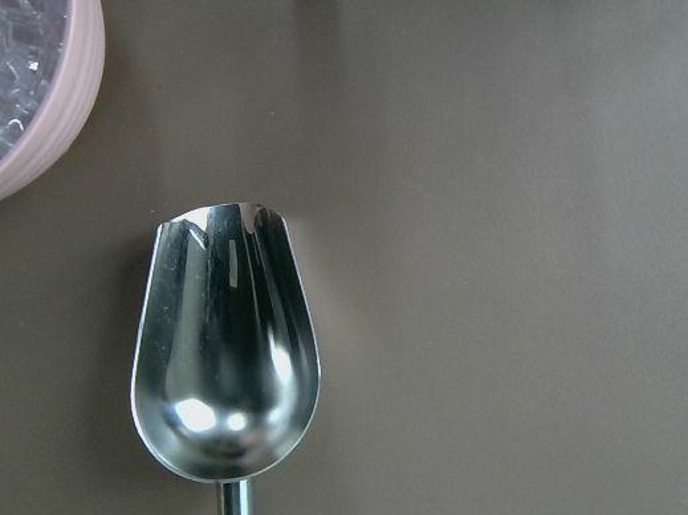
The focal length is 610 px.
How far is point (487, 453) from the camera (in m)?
0.353
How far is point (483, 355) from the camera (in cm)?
35.3
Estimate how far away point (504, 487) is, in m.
0.353
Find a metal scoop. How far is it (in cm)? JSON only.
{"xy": [227, 367], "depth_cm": 32.8}
